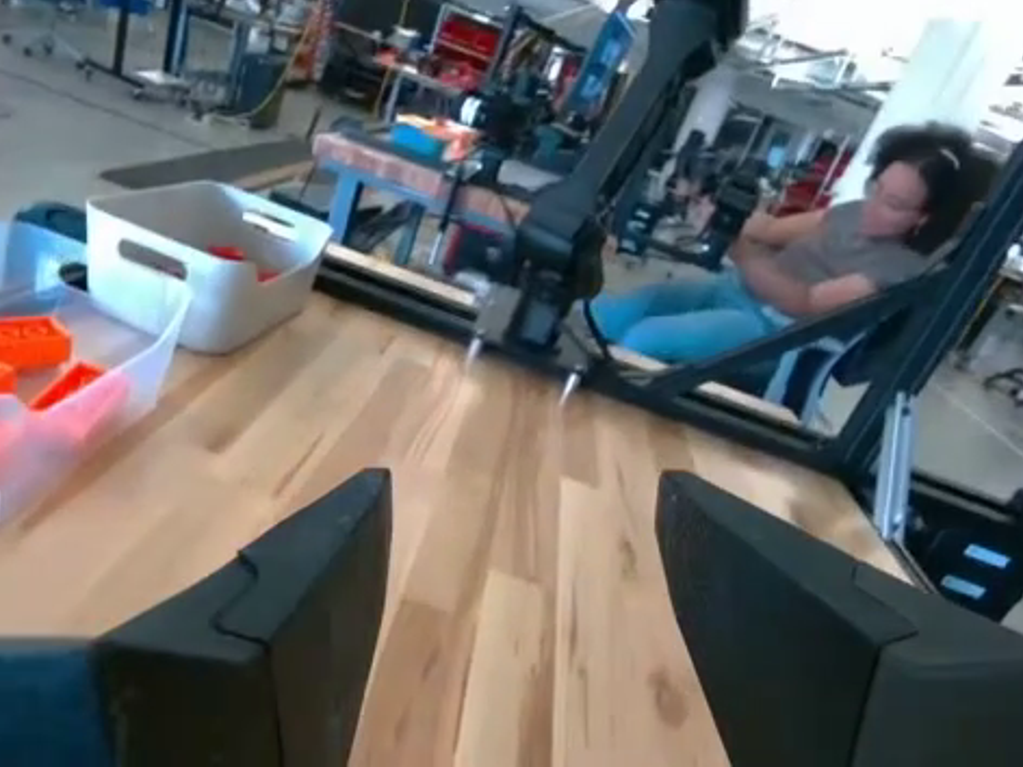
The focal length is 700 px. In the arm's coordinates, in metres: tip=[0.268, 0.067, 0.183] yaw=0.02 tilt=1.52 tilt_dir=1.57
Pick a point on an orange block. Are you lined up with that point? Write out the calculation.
Orange block: at (27, 343)
Going straight down, the gripper lands: below the picture
Error right in the picture ≈ -0.247 m
Error up in the picture ≈ 0.312 m
Picture right, in the arm's axes = (cos(yaw), sin(yaw)) = (cos(0.02), sin(0.02)) = (1.000, 0.020)
Picture up, in the arm's axes = (-sin(yaw), cos(yaw)) = (-0.020, 1.000)
Move = error right × picture right + error up × picture up = -0.247 × (1.000, 0.020) + 0.312 × (-0.020, 1.000) = (-0.253, 0.307) m
Goal = tip + move = (0.268, 0.067) + (-0.253, 0.307) = (0.015, 0.374) m
Length of the move = √((-0.253)² + 0.307²) = 0.398 m
Lined up (within 0.02 m)? 0.398 ≥ 0.02, so no
